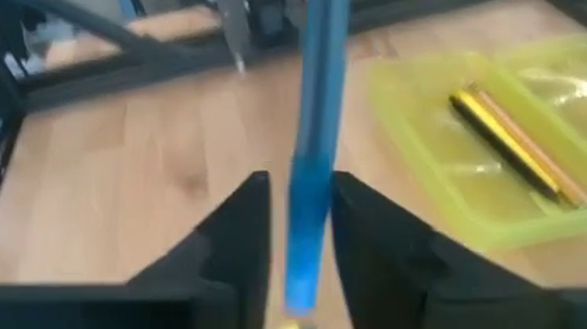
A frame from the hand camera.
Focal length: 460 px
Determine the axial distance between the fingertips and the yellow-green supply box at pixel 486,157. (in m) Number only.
0.292

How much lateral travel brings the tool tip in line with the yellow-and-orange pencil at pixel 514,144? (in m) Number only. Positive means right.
0.225

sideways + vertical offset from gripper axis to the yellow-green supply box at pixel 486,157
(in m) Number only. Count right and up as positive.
(0.201, -0.126)

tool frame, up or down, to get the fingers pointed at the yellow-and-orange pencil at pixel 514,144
down

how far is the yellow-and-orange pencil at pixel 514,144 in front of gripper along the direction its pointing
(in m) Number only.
0.292

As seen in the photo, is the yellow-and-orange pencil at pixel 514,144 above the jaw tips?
yes

